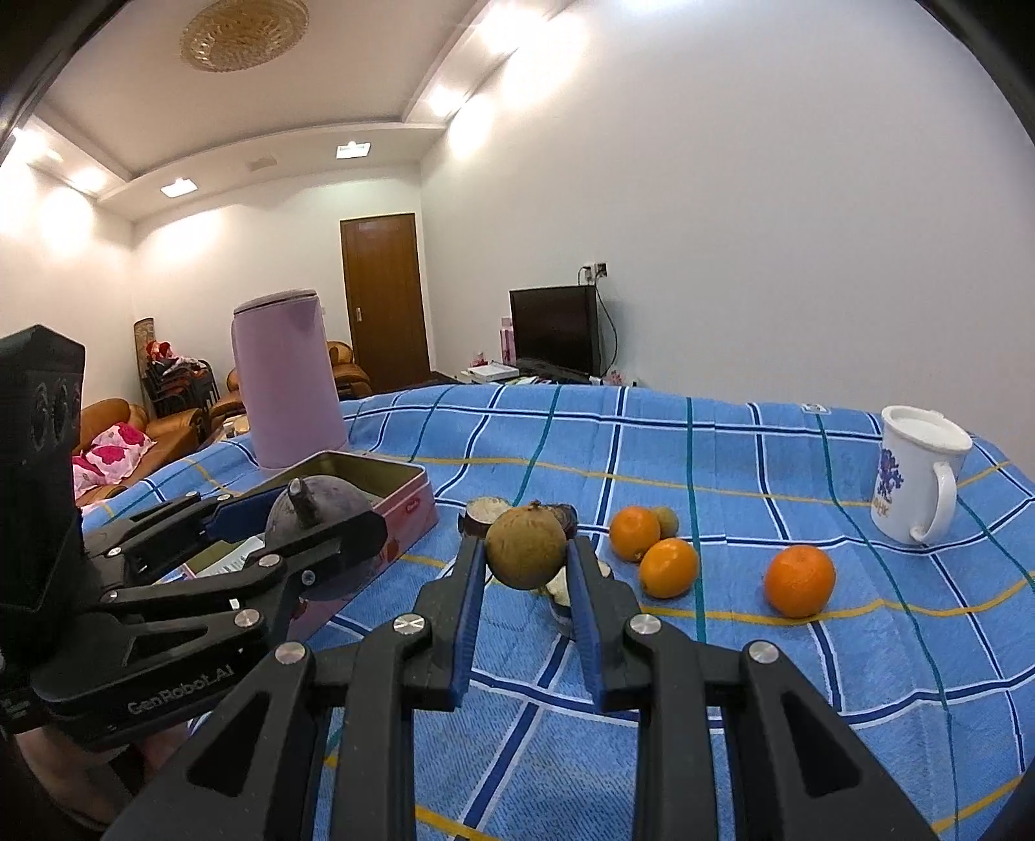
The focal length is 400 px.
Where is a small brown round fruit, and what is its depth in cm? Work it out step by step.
Position in the image: (526, 543)
Edges: (520, 507), (532, 589)
Size in pixels = sqrt((532 - 520)^2 + (589 - 507)^2) = 83 px
True size: about 2.6 cm
Distance = focal length * true size / size in pixels = 400 * 2.6 / 83 = 12.5 cm
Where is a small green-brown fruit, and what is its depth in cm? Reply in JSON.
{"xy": [664, 521], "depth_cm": 27.7}
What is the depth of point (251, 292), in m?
3.30
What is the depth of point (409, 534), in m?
0.29
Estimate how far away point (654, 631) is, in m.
0.07
